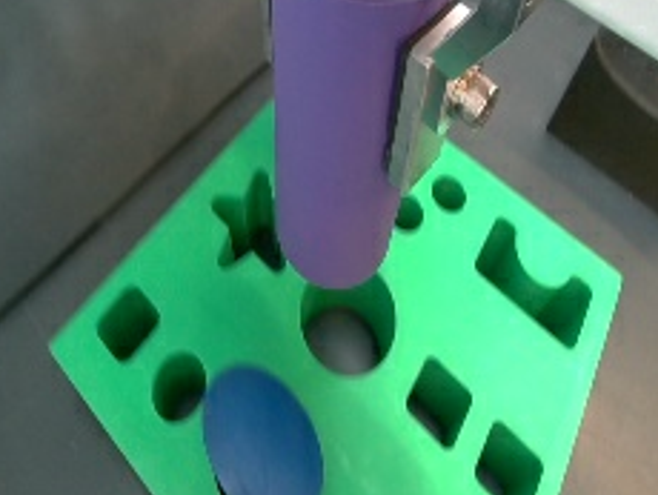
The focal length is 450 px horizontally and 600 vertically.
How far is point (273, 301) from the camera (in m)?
0.245
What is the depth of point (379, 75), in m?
0.138
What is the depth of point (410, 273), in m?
0.257
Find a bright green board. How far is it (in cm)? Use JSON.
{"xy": [490, 321], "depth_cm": 24.6}
